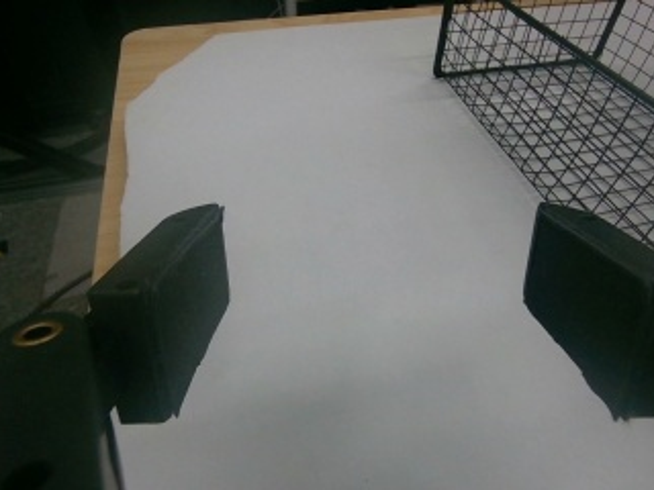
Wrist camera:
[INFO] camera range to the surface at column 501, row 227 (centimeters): 22.5
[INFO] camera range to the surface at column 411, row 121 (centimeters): 29.4
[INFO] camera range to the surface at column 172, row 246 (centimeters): 8.5
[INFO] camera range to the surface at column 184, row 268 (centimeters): 8.3
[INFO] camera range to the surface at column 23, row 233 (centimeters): 119.0
